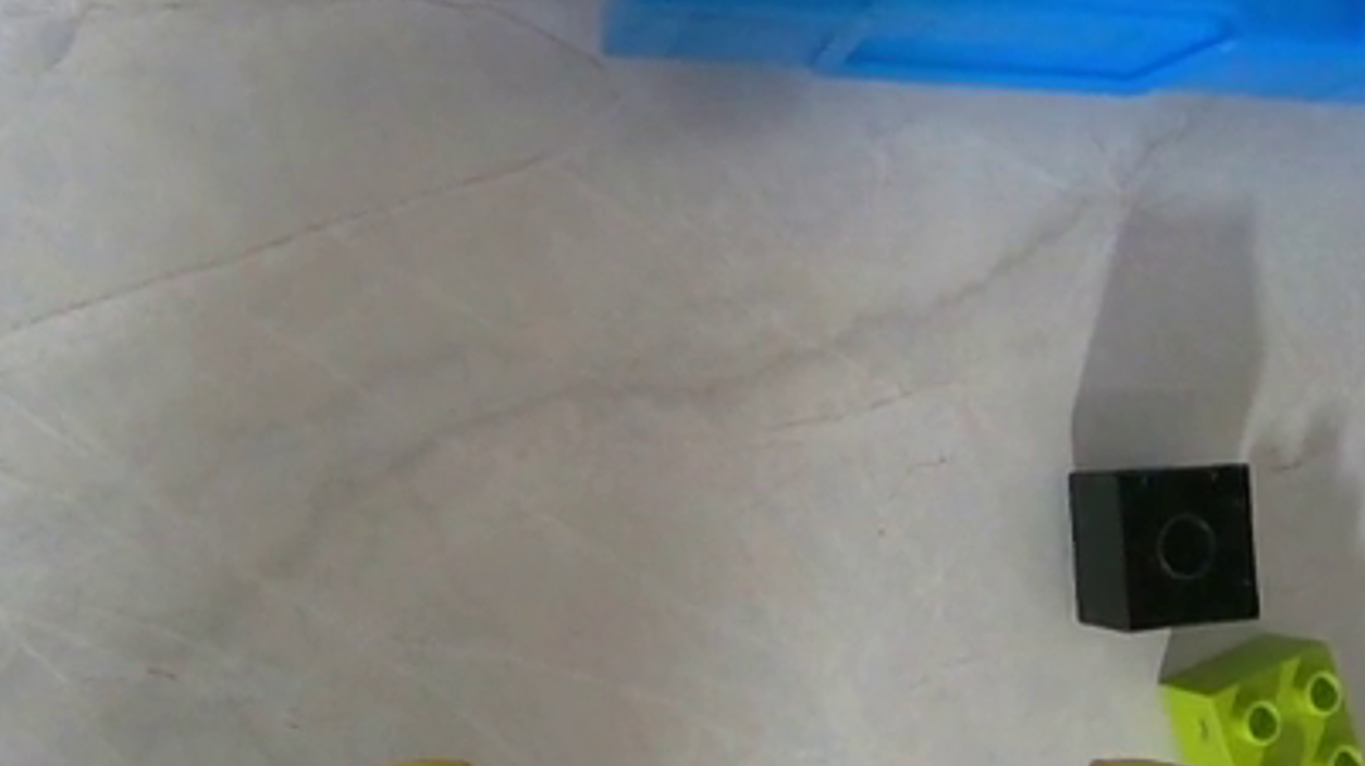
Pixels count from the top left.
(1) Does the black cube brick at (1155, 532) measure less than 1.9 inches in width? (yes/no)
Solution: yes
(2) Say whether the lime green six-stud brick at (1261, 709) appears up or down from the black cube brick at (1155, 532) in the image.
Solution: down
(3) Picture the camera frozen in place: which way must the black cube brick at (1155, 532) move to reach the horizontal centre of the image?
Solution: left
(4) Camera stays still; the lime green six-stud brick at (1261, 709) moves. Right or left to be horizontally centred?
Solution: left
